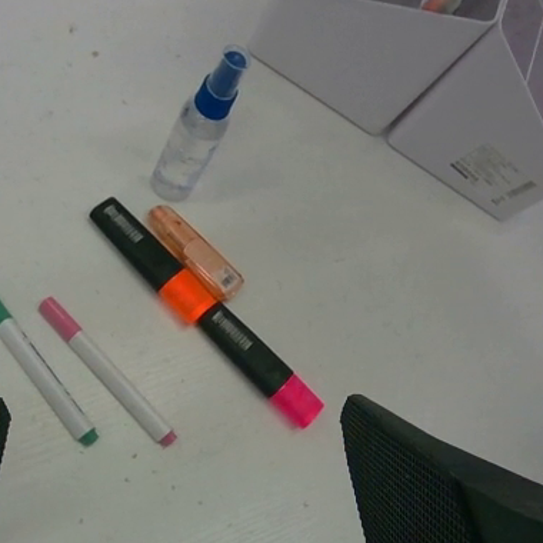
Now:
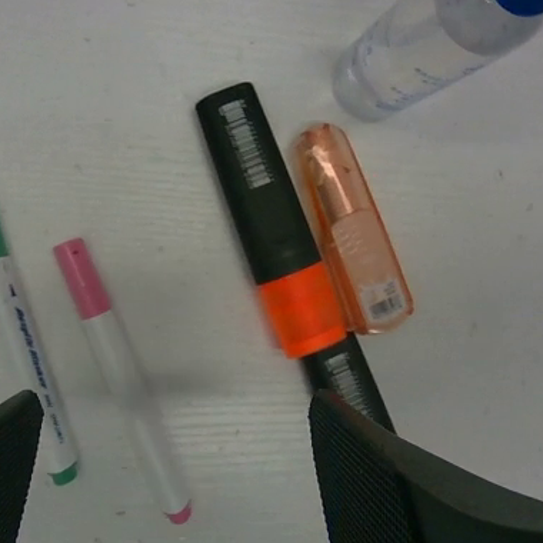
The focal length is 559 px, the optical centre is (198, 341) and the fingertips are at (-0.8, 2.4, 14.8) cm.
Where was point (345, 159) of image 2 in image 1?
[175, 218]
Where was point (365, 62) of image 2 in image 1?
[165, 170]
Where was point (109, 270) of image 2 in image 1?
[72, 310]
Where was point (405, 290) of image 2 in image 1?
[234, 270]
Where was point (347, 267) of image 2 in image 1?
[200, 267]
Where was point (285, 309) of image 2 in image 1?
[176, 298]
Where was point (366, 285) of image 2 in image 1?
[214, 272]
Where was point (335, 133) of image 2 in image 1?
[164, 208]
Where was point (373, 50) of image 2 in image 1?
[165, 166]
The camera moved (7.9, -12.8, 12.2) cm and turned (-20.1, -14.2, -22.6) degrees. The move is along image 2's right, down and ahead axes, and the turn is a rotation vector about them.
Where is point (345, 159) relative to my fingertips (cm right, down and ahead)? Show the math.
Match in image 1: (175, 218)
Lens distortion: small
Without the rotation = (175, 218) rotated by (20.1, 14.2, 22.6) degrees = (424, 12)
Parallax in y = 12 − 159 = -147 px
Pixels from centre = 12 − 341 = -329 px
Depth = (focal length × move down − pixels from centre × move ahead) / parallax = (559 × (-12.8) − (-329) × 12.2) / (-147) = (-7155.2 − (-4013.8)) / (-147) = -3141.4 / (-147) = 21.4 cm
Right of the camera = (x − centre x) × depth / focal length = (345 − 198) × 21.4 / 559 = 5.6 cm
Down from the camera = (y − centre y) × depth / focal length = (159 − 341) × 21.4 / 559 = -7.0 cm
Offset = (right, down, depth) − fingertips = (5.6, -7.0, 21.4) − (-0.8, 2.4, 14.8) = (6.4, -9.4, 6.6) cm
Is that point where the fingertips would close? no
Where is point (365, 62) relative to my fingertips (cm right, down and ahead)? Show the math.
Match in image 1: (165, 170)
Lens distortion: small
Without the rotation = (165, 170) rotated by (20.1, 14.2, 22.6) degrees = (441, -57)
Parallax in y = -57 − 62 = -119 px
Pixels from centre = -57 − 341 = -398 px
Depth = (focal length × move down − pixels from centre × move ahead) / parallax = (559 × (-12.8) − (-398) × 12.2) / (-119) = (-7155.2 − (-4855.6)) / (-119) = -2299.6 / (-119) = 19.3 cm
Right of the camera ≈ 5.8 cm
Down from the camera ≈ -9.8 cm
Offset = (right, down, depth) − fingertips = (5.8, -9.8, 19.3) − (-0.8, 2.4, 14.8) = (6.6, -12.2, 4.5) cm
Is that point where the fingertips would close? no
